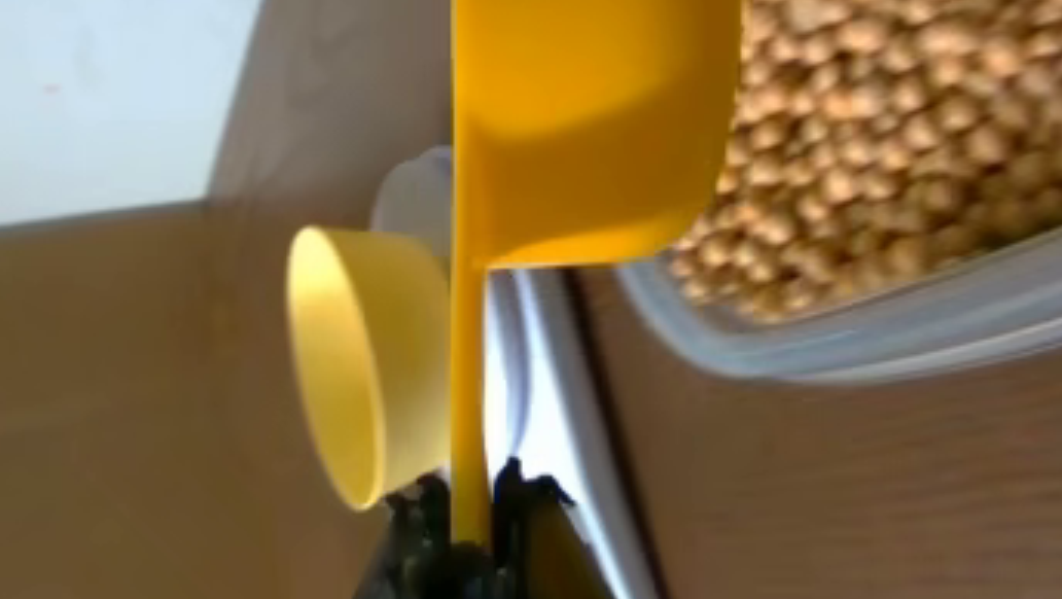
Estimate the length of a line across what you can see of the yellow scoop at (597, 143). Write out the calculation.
Physical size ~ 2.9 cm
Endpoints: (455, 143), (723, 143)
Apparent size = 723 - 455 = 268 px
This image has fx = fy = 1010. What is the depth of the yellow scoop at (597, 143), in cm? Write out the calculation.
Depth = focal length * physical size / apparent size = 1010 * 2.9 / 268 = 10.9 cm
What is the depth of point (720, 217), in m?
0.195
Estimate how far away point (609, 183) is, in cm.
10.4
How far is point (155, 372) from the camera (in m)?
1.160
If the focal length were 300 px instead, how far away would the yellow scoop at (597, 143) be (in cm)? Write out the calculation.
Depth = focal length * physical size / apparent size = 300 * 2.9 / 268 = 3.2 cm
